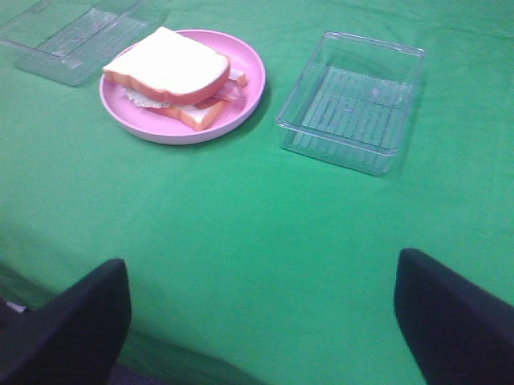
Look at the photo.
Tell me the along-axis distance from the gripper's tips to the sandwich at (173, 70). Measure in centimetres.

39.5 centimetres

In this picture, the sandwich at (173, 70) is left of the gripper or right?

left

